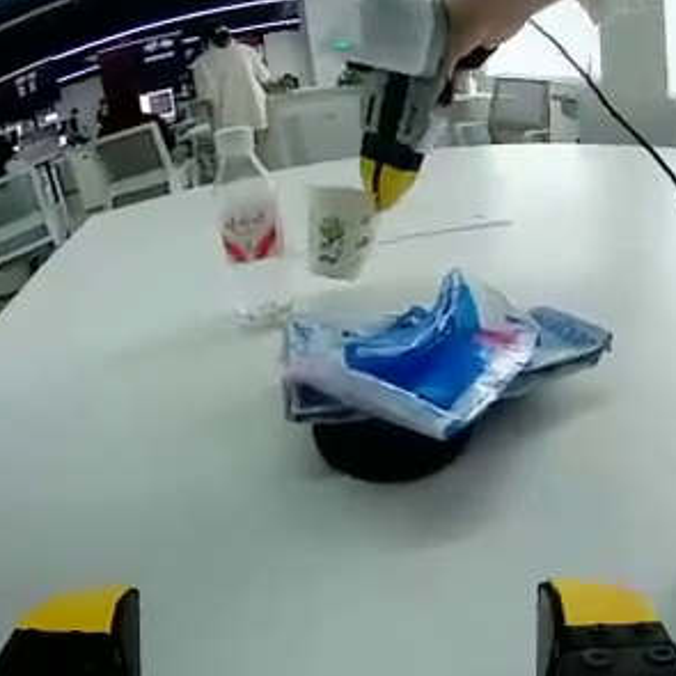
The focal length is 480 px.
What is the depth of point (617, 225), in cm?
56.4
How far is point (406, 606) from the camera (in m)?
0.202
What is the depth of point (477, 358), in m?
0.265
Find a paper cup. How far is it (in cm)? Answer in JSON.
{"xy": [340, 211], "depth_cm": 39.1}
